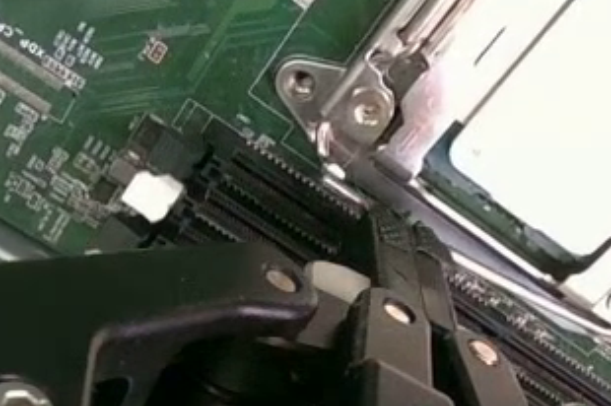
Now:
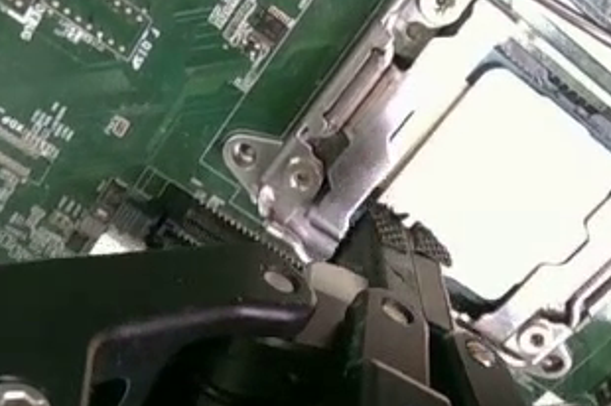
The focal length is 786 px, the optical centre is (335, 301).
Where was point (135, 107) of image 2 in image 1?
[174, 27]
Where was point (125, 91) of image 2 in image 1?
[163, 8]
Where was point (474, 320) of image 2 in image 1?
[558, 281]
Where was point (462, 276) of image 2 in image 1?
[548, 229]
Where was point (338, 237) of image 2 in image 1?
[408, 181]
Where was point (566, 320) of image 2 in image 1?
out of view
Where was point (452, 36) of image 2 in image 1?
out of view
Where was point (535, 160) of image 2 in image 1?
out of view
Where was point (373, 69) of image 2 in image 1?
out of view
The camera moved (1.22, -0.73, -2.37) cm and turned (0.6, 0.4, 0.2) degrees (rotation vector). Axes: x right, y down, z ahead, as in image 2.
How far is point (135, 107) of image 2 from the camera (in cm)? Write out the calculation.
In image 1: (174, 27)
Lens distortion: small
Without the rotation = (174, 27) rotated by (-0.6, -0.4, -0.2) degrees = (168, 36)
Parallax in y = 36 - 107 = -71 px
Pixels from centre = 36 - 301 = -265 px
Depth = (focal length · move down - pixels from centre · move ahead) / parallax = (786 · (-0.73) - (-265) · (-2.37)) / (-71) = (-573.78 - 628.05) / (-71) = -1201.83 / (-71) = 16.9 cm
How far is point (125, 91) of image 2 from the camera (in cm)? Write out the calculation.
In image 1: (163, 8)
Lens distortion: small
Without the rotation = (163, 8) rotated by (-0.6, -0.4, -0.2) degrees = (157, 18)
Parallax in y = 18 - 91 = -73 px
Pixels from centre = 18 - 301 = -283 px
Depth = (focal length · move down - pixels from centre · move ahead) / parallax = (786 · (-0.73) - (-283) · (-2.37)) / (-73) = (-573.78 - 670.71) / (-73) = -1244.49 / (-73) = 17.0 cm
